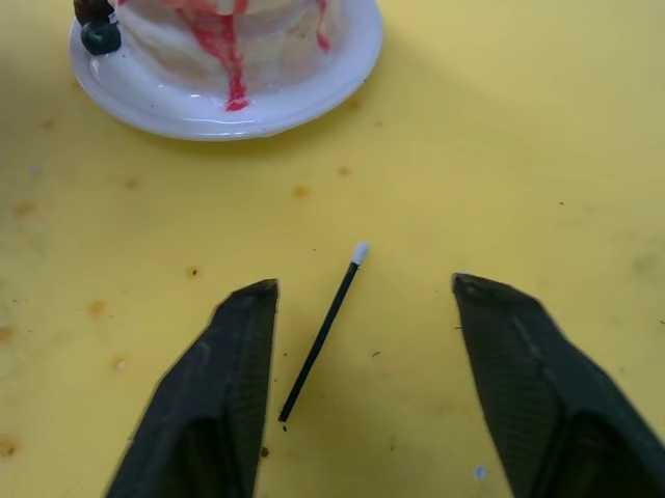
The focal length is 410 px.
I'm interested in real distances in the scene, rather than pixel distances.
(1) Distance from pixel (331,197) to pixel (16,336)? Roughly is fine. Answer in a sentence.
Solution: My estimate is 102 mm.
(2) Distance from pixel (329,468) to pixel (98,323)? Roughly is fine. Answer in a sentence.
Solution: My estimate is 76 mm.
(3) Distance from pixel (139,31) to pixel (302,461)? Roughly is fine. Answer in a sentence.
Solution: My estimate is 140 mm.
